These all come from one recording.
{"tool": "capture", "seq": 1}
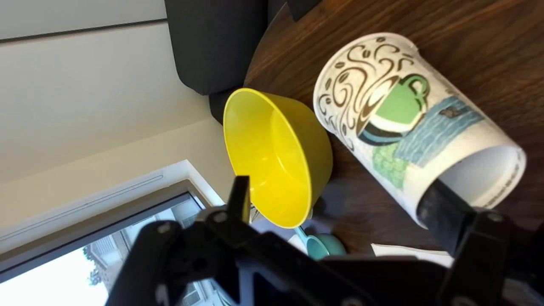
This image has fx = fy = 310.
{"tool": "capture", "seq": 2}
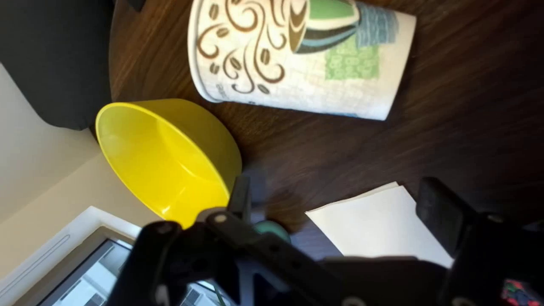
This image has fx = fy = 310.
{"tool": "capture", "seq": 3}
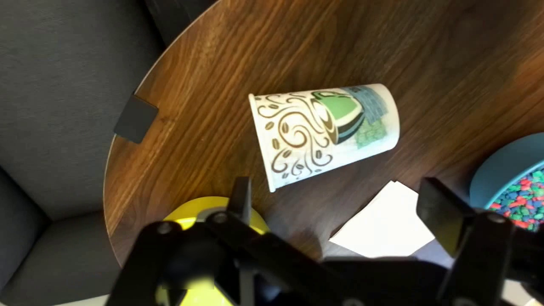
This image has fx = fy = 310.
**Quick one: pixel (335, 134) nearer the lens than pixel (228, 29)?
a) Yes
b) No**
a)

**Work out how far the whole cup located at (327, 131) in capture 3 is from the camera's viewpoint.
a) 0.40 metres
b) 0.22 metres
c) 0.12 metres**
b)

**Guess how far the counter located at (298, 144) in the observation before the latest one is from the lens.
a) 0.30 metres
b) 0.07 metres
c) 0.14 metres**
a)

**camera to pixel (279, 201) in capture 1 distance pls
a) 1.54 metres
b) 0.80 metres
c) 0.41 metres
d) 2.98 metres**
c)

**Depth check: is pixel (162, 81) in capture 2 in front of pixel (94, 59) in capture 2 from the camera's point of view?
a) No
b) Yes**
b)

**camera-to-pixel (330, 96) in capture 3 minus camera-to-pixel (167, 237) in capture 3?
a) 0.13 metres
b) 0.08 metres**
a)

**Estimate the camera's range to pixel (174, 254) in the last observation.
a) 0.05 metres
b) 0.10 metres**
b)

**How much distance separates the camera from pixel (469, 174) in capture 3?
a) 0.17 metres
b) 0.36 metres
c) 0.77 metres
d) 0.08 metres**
b)

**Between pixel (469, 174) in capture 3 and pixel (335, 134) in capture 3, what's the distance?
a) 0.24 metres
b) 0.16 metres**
a)

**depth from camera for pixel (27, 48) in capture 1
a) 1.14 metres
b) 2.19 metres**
a)

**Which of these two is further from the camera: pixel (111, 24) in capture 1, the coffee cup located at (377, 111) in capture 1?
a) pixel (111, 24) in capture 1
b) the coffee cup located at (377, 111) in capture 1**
a)

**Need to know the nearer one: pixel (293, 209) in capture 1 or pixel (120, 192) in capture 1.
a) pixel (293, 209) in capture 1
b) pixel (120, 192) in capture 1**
a)

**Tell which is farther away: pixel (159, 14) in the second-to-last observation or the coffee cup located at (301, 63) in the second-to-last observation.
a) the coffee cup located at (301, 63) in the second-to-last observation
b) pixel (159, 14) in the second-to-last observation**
b)

